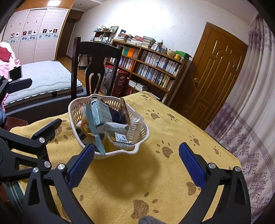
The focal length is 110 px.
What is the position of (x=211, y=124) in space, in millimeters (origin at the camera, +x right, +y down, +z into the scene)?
(1113, 161, 1285)

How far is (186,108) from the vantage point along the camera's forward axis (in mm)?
1702

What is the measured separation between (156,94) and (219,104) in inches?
45.55

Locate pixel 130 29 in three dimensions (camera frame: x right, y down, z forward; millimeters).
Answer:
(-137, -1910, 1860)

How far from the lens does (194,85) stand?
59.83 inches

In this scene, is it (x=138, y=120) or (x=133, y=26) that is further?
(x=133, y=26)

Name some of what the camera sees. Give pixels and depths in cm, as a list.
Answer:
- yellow paw-print tablecloth [172,127]: 42.3 cm
- wrapped snacks [103,120]: 19.7 cm
- white perforated plastic basket [110,154]: 15.5 cm

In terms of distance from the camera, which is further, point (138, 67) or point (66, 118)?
point (138, 67)

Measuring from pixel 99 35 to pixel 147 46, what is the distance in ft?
6.173

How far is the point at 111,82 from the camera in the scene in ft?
2.806

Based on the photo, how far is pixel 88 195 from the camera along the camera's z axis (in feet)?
0.444

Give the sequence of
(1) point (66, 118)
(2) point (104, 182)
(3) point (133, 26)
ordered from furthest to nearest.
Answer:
(3) point (133, 26)
(1) point (66, 118)
(2) point (104, 182)

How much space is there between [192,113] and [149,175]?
5.638ft

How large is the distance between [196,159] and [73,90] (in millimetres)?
738

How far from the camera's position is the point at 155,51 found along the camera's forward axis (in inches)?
60.50

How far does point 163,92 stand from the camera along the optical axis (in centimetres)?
178.7

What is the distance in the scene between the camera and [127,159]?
242mm

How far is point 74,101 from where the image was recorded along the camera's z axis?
21.5 centimetres
